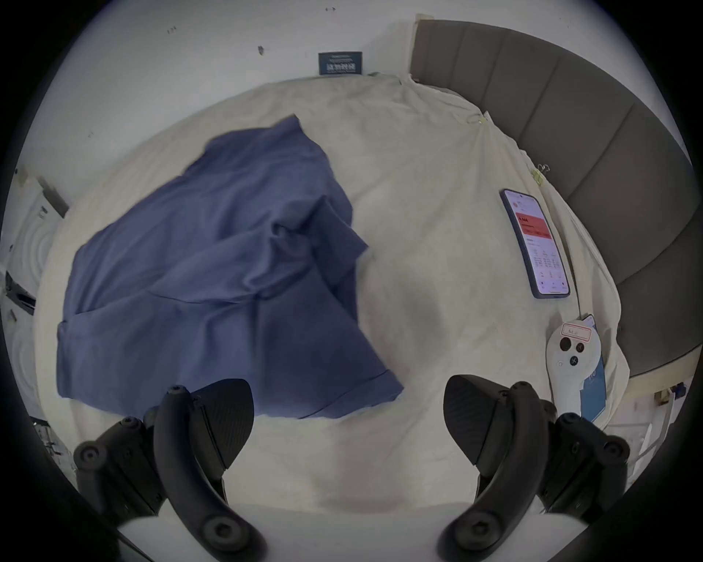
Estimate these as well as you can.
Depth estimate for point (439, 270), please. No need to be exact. around 0.19 m
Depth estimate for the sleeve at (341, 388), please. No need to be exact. around 0.14 m
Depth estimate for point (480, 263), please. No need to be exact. around 0.19 m
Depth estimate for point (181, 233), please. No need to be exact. around 0.20 m
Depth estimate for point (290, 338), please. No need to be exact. around 0.15 m
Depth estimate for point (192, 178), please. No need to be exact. around 0.23 m
